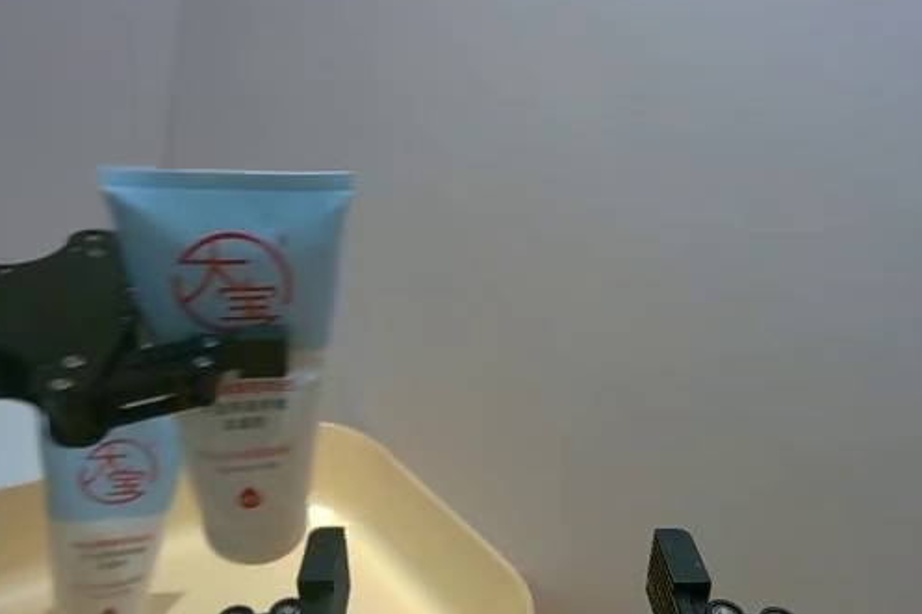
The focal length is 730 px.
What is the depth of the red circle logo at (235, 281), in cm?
23.3
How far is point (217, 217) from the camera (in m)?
0.228
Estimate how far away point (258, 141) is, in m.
0.635
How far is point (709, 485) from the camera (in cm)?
40.3
